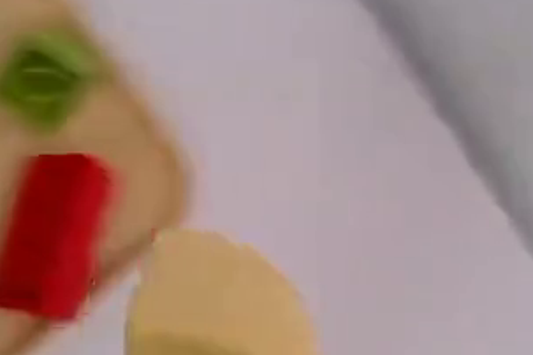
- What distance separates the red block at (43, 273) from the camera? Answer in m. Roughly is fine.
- Roughly 0.26 m from the viewpoint.
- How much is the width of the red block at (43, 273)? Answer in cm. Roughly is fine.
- Best guess: 4 cm.
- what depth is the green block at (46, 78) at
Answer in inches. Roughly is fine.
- I'd estimate 11 in.
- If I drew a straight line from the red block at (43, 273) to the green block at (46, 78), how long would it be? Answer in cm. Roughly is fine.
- 8 cm or so.
